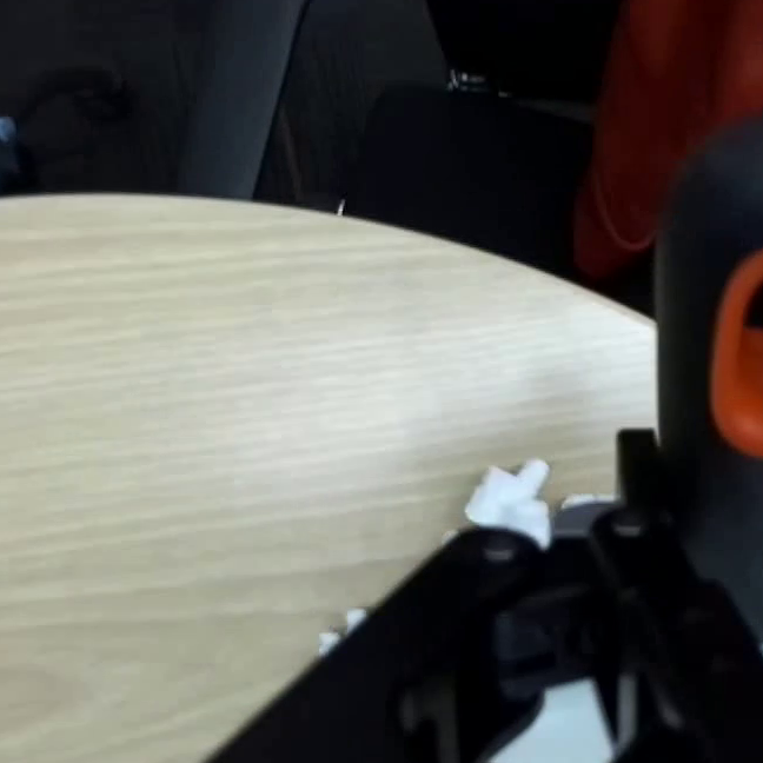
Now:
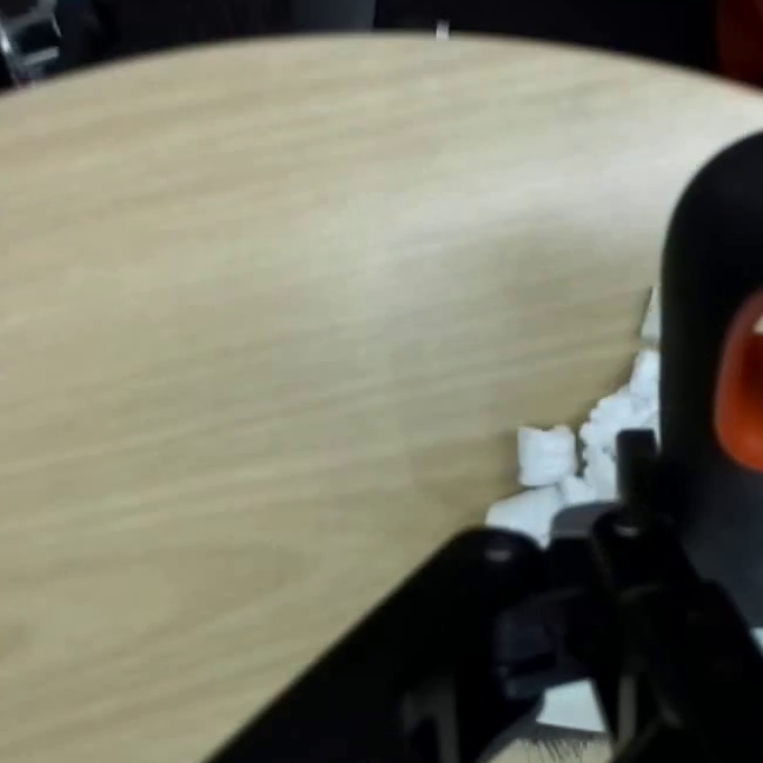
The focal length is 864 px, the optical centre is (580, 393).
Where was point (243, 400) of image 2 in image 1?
[42, 524]
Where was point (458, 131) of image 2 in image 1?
[291, 289]
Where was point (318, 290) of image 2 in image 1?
[136, 422]
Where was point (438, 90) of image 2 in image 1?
[277, 252]
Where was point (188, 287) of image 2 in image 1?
[8, 409]
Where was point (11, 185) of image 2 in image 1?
out of view
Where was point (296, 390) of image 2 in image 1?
[98, 517]
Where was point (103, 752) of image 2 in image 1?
out of view
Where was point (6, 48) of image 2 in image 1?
out of view
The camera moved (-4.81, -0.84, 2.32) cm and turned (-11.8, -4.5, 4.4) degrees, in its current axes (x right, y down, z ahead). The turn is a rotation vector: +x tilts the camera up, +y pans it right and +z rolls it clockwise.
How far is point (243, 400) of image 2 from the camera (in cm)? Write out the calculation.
In image 1: (42, 524)
Lens distortion: small
Without the rotation = (42, 524) rotated by (11.8, 4.5, -4.4) degrees = (143, 379)
Parallax in x = 143 - 243 = -100 px
Pixels from centre = 143 - 580 = -437 px
Depth = (focal length · move right - pixels from centre · move ahead) / parallax = (864 · (-4.81) - (-437) · 2.32) / (-100) = (-4155.84 - (-1013.84)) / (-100) = -3142 / (-100) = 31.4 cm
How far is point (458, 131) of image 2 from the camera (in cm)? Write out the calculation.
In image 1: (291, 289)
Lens distortion: small
Without the rotation = (291, 289) rotated by (11.8, 4.5, -4.4) degrees = (340, 127)
Parallax in x = 340 - 458 = -118 px
Pixels from centre = 340 - 580 = -240 px
Depth = (focal length · move right - pixels from centre · move ahead) / parallax = (864 · (-4.81) - (-240) · 2.32) / (-118) = (-4155.84 - (-556.8)) / (-118) = -3599.04 / (-118) = 30.5 cm
